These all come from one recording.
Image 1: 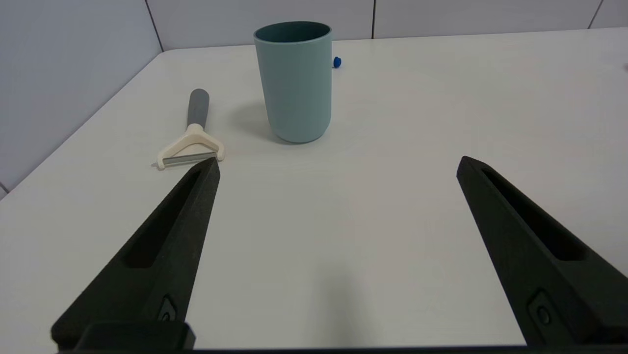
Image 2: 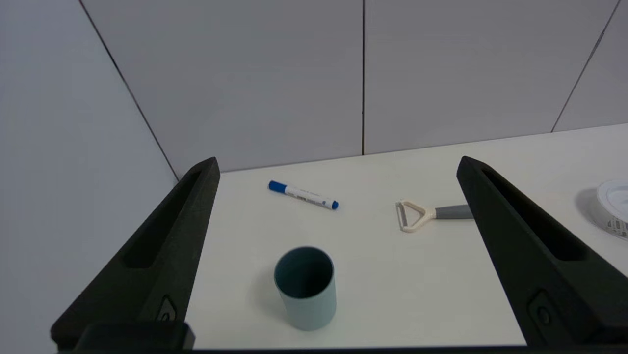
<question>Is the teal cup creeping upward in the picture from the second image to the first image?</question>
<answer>Yes</answer>
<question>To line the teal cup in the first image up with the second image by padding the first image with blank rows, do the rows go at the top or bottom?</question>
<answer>Top</answer>
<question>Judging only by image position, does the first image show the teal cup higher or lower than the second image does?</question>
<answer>Higher</answer>
